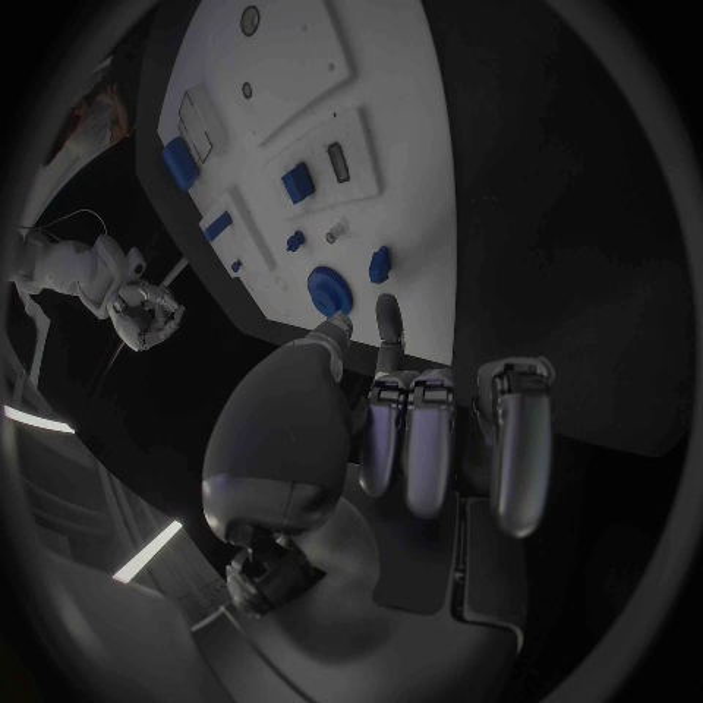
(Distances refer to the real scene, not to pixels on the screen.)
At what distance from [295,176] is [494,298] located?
7.15 inches

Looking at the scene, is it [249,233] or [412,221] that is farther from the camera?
[249,233]

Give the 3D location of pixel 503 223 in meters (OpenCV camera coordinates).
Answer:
(0.102, -0.071, 0.105)

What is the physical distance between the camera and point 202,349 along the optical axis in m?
1.255

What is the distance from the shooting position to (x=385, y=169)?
118 millimetres

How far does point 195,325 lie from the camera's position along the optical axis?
48.25 inches

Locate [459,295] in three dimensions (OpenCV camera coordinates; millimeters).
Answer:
(95, -41, 165)

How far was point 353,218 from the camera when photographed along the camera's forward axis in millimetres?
162

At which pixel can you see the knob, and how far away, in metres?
[328,289], 0.229 metres

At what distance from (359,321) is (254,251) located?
0.170 meters

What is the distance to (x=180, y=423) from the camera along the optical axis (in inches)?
39.49

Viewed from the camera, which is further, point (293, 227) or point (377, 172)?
point (293, 227)

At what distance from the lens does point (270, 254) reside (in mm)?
260

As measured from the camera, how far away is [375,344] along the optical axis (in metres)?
0.286

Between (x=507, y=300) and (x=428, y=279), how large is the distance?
72mm

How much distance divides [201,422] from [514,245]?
1.625 m

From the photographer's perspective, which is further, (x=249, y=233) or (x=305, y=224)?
(x=249, y=233)

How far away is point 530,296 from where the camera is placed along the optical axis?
12.3cm
